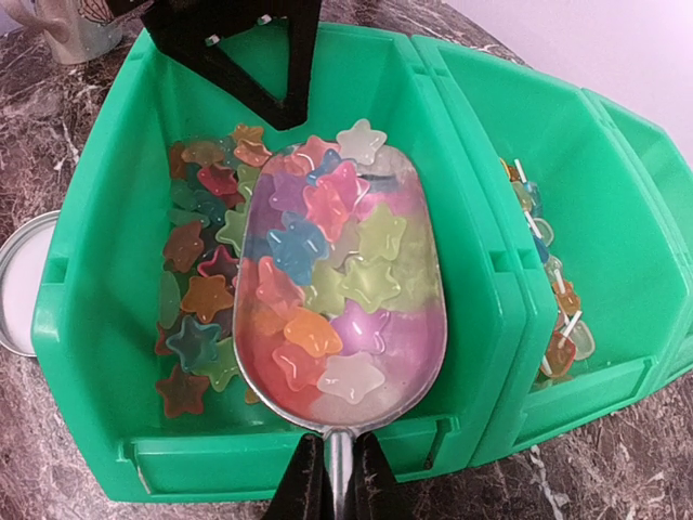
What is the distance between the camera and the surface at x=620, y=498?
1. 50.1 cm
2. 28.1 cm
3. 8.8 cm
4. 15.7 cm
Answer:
4
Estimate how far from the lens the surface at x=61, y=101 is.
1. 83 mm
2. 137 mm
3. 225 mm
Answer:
3
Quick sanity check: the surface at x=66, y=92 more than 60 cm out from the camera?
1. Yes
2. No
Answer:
2
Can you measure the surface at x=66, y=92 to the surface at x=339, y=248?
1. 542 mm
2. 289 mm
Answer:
2
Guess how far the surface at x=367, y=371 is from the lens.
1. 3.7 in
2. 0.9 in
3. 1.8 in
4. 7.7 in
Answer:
1
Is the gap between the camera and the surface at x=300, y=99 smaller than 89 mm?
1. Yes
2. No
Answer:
2
